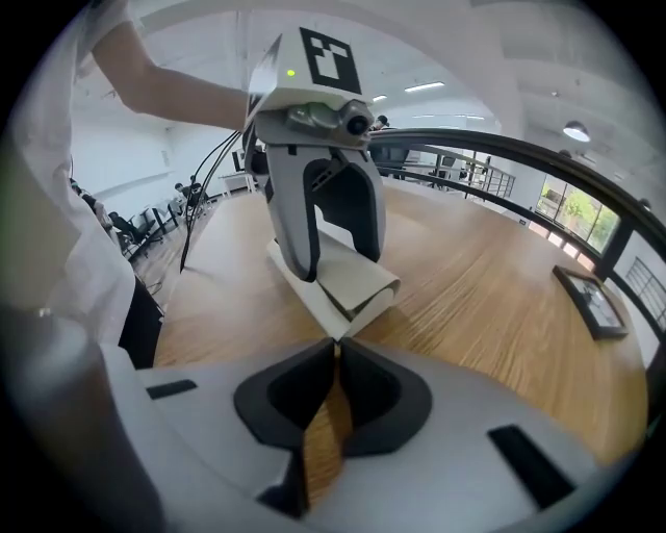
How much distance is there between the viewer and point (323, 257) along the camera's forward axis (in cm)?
13.8

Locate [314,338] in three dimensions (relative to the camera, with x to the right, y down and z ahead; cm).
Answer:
(-1.7, 6.5, 12.7)

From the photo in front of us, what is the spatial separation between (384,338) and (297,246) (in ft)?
0.316

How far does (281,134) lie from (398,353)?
0.503 ft

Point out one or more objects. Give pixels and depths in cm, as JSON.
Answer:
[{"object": "case", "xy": [350, 283], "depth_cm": 11.7}]

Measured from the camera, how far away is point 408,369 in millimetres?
60

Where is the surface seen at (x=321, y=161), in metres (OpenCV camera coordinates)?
(-0.011, -0.077, 0.107)

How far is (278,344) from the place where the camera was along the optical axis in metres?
0.117

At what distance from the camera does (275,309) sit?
14.5cm

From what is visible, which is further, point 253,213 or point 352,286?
point 253,213

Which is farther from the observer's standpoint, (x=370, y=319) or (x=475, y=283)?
(x=475, y=283)

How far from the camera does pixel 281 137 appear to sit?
85mm

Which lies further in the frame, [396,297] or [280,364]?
[396,297]

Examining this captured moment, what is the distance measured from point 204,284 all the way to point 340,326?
0.628ft

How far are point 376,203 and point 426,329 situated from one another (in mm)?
120

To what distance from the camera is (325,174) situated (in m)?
0.137

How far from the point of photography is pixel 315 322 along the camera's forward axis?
0.434 feet

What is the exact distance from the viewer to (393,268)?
0.184 m
